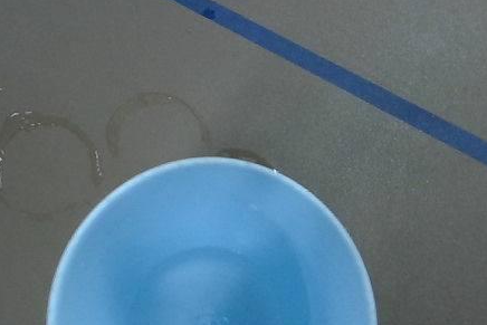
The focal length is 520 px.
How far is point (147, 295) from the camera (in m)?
0.195
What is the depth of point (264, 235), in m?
0.162
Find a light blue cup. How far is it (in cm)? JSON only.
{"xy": [212, 306], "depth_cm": 19.6}
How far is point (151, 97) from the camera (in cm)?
23.6
